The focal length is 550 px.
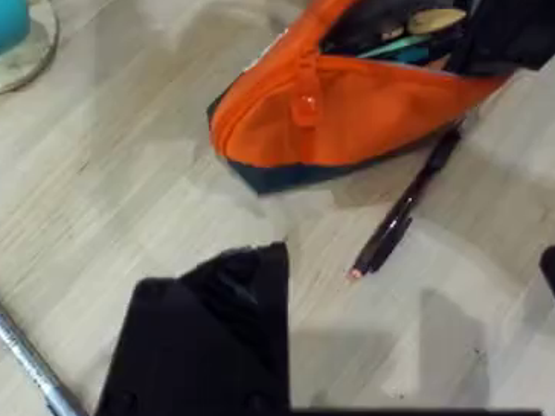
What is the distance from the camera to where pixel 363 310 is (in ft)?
1.19

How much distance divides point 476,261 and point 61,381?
0.919ft

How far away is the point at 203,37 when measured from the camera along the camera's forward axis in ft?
1.38

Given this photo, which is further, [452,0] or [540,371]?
[452,0]

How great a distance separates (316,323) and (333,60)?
16.5cm

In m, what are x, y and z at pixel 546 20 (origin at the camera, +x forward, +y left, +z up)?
(0.270, -0.131, 0.092)

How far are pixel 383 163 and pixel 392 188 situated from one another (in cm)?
1.9

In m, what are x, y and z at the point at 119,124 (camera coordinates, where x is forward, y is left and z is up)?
(0.396, 0.112, 0.059)

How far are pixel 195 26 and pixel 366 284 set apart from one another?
0.23 metres

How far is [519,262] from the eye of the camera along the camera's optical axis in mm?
379

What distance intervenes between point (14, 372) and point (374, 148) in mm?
265

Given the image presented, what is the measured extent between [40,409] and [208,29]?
28.6 centimetres

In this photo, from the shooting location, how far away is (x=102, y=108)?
1.309 ft

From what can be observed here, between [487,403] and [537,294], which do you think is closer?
[487,403]

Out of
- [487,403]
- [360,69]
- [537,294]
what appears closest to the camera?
[360,69]

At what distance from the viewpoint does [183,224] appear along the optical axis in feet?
1.23

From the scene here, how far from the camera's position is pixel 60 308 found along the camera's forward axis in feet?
1.17

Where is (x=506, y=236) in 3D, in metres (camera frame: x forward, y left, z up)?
(0.384, -0.160, -0.020)

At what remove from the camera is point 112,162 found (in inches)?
15.25

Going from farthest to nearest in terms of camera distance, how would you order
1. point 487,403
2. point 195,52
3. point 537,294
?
point 195,52
point 537,294
point 487,403

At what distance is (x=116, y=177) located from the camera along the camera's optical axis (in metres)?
0.38

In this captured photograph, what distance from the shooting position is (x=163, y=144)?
0.39 metres
